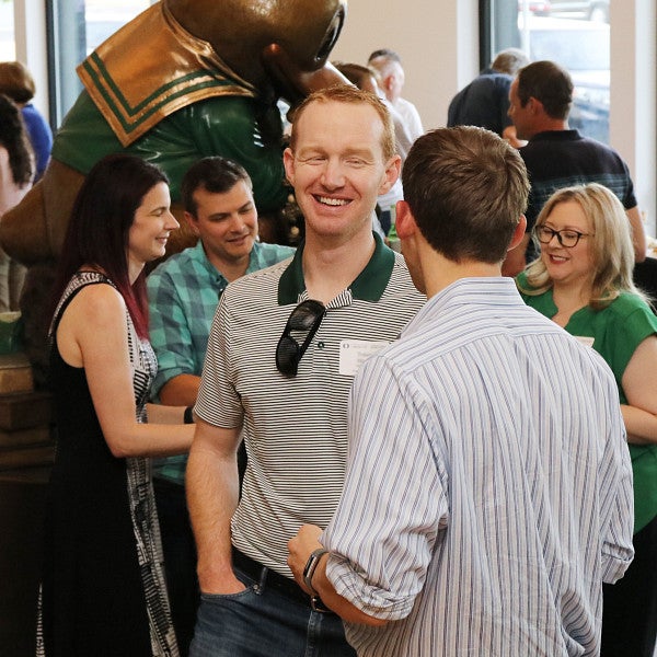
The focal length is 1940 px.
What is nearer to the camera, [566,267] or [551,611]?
[551,611]

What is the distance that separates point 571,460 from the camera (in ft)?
7.97

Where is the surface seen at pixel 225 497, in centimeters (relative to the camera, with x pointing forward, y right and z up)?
(327, -17, -28)

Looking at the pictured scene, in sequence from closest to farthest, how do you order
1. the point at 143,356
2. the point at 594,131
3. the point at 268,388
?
the point at 268,388
the point at 143,356
the point at 594,131

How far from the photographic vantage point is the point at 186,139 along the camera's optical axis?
579 centimetres

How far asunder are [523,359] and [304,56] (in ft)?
11.4

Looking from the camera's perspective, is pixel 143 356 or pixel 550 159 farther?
pixel 550 159

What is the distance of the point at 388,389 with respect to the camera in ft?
7.45

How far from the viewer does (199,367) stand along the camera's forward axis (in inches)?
188

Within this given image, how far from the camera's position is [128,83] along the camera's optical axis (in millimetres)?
5744

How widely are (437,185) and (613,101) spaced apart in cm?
798

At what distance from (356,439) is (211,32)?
11.6ft

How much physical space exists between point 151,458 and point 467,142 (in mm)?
2011

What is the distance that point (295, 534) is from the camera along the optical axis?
2962 mm

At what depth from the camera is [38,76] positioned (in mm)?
16399

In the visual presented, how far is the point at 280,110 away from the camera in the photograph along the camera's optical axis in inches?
241

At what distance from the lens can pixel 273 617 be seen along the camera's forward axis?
3057 millimetres

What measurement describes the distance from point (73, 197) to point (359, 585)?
3651mm

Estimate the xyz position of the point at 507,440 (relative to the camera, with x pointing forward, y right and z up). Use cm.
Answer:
(232, 21, -13)

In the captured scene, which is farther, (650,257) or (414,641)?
(650,257)

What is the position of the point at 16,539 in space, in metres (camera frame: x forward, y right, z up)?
(5.43, -0.87, -0.59)

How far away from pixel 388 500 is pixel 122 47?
12.5 ft

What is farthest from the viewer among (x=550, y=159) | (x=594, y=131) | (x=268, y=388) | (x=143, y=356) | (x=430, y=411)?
(x=594, y=131)
